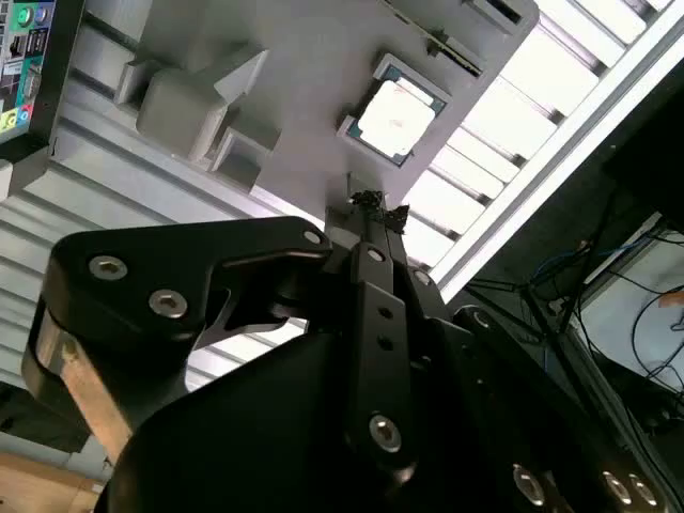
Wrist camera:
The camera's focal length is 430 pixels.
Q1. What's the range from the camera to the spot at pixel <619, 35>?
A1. It's 283 mm away.

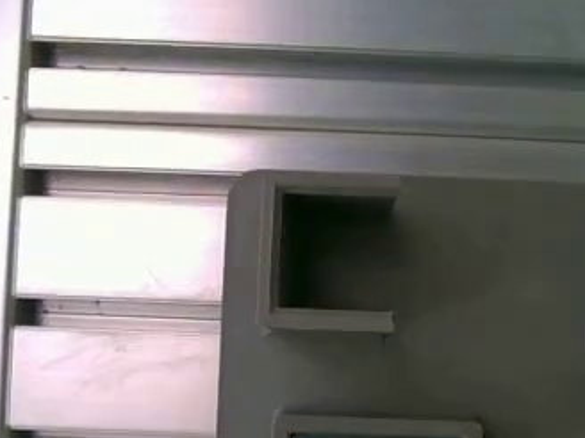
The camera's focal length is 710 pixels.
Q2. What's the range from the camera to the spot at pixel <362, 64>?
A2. It's 226 mm away.

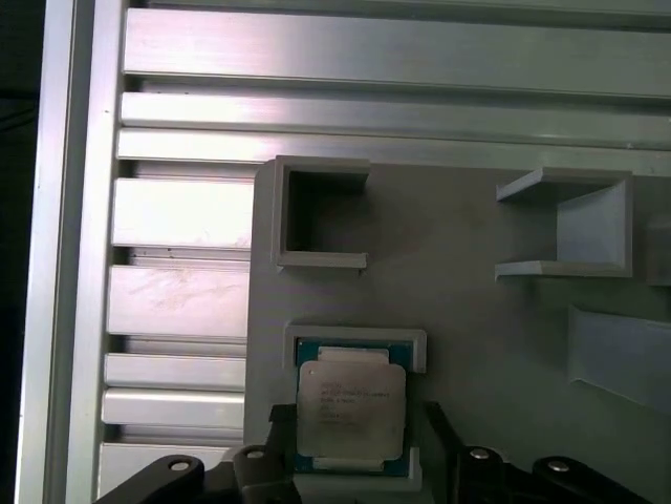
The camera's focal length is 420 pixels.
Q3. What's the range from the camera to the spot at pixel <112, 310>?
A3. It's 188 mm away.

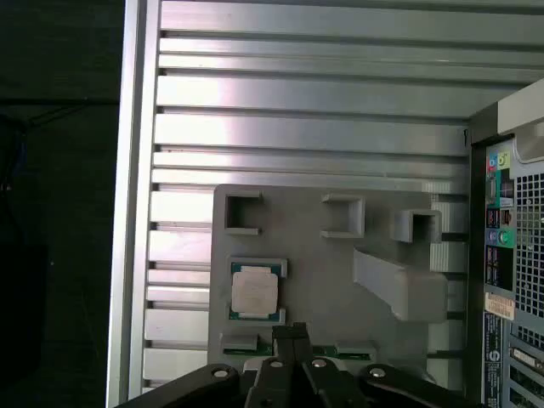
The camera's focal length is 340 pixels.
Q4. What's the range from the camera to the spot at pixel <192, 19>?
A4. It's 349 mm away.

